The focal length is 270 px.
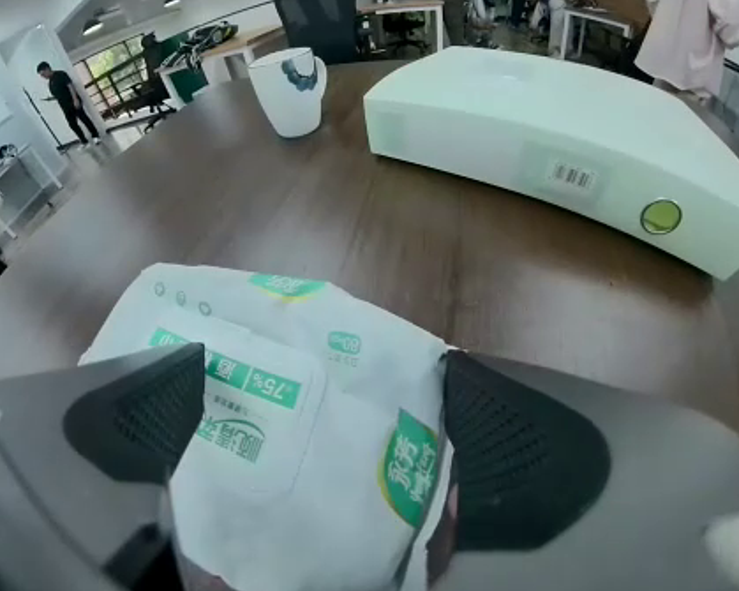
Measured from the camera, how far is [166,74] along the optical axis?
1.312 metres

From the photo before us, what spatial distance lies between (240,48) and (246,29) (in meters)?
1.116

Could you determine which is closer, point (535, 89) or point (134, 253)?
point (535, 89)

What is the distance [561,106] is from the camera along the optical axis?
0.149 metres

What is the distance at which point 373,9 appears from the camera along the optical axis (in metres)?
1.530

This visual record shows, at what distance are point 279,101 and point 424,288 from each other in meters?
0.250

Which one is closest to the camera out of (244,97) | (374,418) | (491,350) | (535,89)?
(374,418)

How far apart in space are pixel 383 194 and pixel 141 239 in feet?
0.801

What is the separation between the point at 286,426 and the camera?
3.97 inches

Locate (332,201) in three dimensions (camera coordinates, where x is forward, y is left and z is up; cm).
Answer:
(21.0, 3.0, 7.7)

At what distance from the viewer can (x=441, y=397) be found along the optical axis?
10.6 cm

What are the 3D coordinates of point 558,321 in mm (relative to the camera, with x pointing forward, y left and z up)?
(147, -109, -20)

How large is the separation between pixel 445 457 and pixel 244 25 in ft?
11.067

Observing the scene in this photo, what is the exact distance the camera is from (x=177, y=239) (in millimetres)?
204

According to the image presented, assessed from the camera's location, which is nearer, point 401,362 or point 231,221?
point 401,362

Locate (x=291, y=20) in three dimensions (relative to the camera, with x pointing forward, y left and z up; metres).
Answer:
(1.030, 0.423, 1.661)

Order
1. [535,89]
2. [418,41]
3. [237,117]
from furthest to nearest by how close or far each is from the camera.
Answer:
1. [418,41]
2. [237,117]
3. [535,89]

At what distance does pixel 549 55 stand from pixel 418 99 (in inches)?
177.98

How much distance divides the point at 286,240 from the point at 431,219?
0.110 m

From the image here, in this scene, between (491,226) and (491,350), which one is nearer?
(491,350)

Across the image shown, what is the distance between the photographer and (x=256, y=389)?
106 millimetres

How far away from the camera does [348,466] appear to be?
0.094 meters

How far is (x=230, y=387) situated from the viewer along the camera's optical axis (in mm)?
106
